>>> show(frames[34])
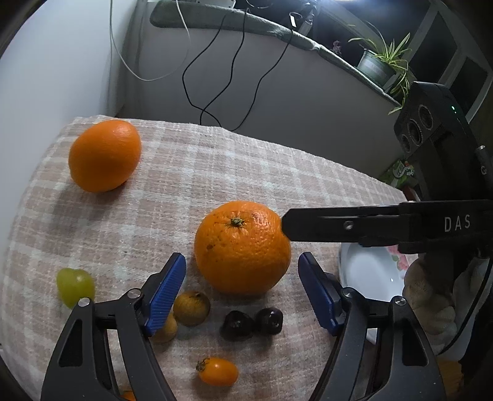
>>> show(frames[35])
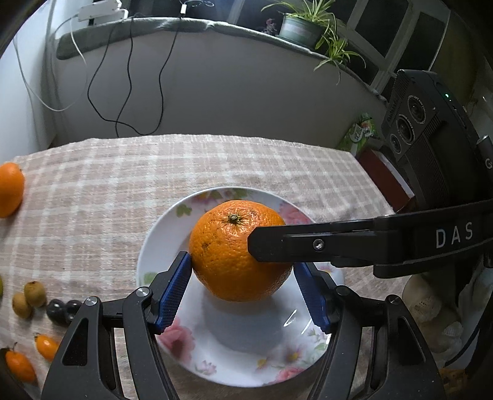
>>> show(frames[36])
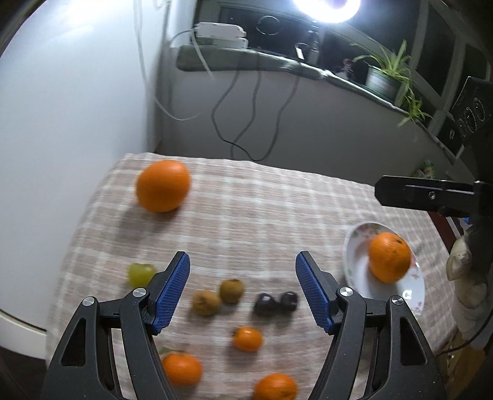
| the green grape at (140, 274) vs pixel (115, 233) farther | pixel (115, 233) |
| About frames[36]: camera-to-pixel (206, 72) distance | 43.3 cm |
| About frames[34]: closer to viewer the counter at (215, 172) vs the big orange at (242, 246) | the big orange |
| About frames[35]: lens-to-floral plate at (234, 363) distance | 10.1 cm |
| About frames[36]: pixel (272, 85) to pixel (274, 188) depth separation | 14.6 cm |
